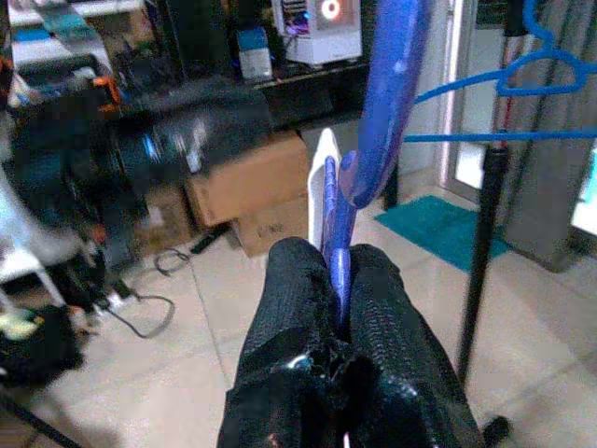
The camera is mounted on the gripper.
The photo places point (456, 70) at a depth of 1.44 m.
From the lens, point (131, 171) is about 0.16 m away.
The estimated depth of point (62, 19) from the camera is 1.37 m.
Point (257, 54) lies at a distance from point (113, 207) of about 1.24 m.
